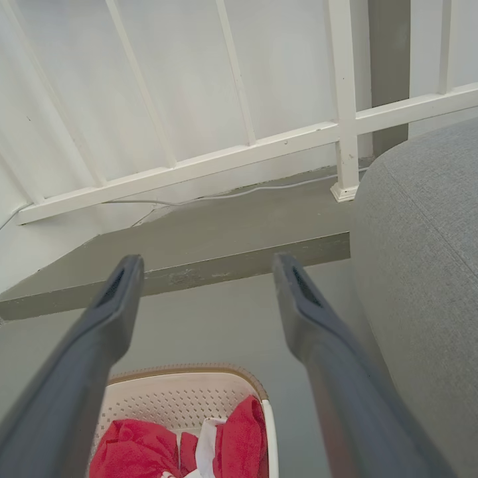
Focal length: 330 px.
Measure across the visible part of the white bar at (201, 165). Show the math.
Physical size ≈ 81.8 cm
Edge pixels: (19, 213), (337, 130)
Size in the image = √((337 - 19)² + (213 - 130)²) = 329 px
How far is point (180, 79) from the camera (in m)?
0.90
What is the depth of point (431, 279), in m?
0.27
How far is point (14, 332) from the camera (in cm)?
88.3
